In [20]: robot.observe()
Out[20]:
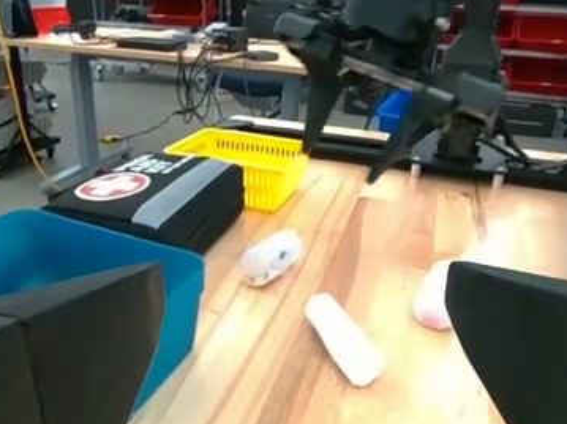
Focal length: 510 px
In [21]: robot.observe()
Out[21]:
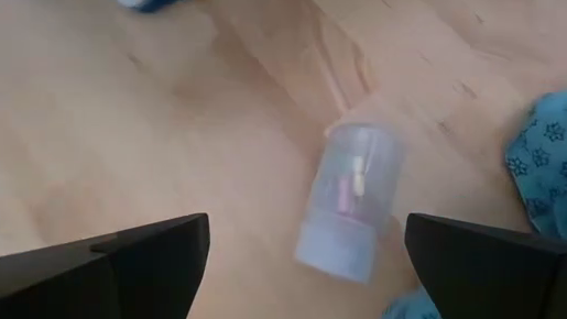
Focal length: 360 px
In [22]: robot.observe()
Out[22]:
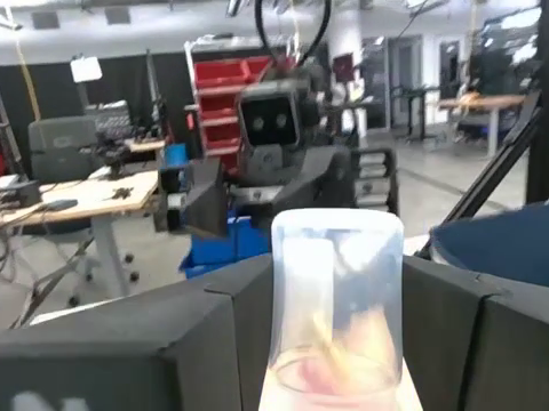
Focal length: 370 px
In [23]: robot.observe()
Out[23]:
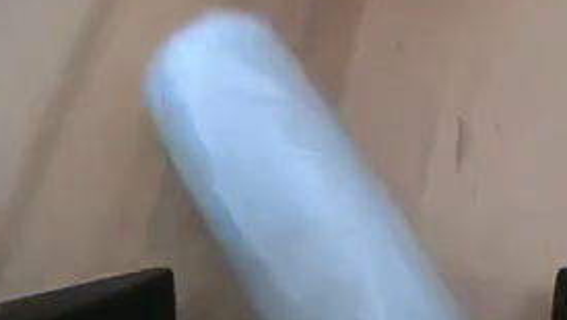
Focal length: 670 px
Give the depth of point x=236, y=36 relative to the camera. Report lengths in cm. About 10.7 cm
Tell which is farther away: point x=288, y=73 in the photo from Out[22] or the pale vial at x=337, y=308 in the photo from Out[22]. Point x=288, y=73 in the photo from Out[22]
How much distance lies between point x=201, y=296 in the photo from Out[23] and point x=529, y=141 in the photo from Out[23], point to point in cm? About 6.6 cm
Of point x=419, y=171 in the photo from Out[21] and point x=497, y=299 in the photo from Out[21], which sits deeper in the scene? Point x=419, y=171 in the photo from Out[21]
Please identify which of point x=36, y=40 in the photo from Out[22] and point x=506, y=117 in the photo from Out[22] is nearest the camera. Point x=36, y=40 in the photo from Out[22]
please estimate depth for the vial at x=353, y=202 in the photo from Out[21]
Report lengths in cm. About 16.4 cm
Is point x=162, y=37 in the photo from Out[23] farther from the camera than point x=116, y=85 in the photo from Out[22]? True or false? False
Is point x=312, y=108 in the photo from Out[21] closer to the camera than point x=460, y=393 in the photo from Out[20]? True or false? True
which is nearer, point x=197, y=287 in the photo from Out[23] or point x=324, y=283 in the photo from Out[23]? Point x=324, y=283 in the photo from Out[23]
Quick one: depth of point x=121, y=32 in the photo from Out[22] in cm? About 381.3 cm
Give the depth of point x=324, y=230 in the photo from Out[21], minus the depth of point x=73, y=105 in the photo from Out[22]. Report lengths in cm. -349.5 cm
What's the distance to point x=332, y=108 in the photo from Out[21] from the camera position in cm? About 18.1 cm
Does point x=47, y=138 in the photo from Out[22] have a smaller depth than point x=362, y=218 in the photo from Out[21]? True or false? False
